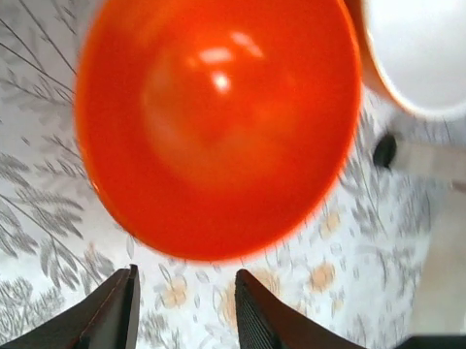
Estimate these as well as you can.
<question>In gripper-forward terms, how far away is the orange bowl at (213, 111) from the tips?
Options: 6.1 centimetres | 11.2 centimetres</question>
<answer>6.1 centimetres</answer>
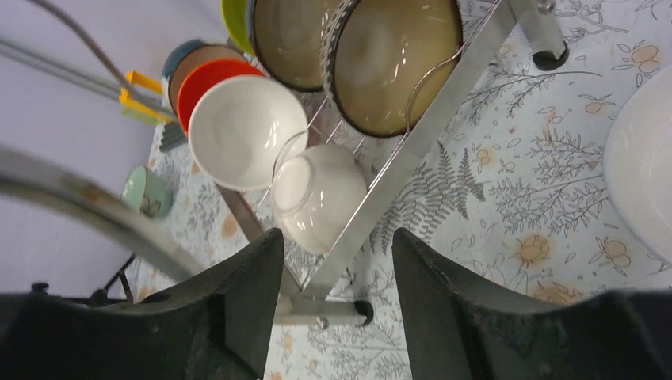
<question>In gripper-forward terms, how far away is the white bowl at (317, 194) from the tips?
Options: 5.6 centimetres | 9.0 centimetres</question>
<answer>9.0 centimetres</answer>
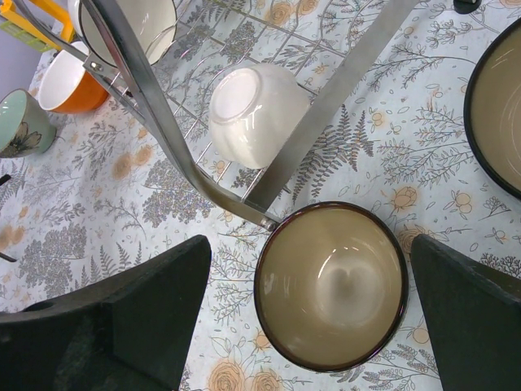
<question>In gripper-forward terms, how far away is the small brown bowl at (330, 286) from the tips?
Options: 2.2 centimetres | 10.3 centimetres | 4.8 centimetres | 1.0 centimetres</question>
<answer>4.8 centimetres</answer>
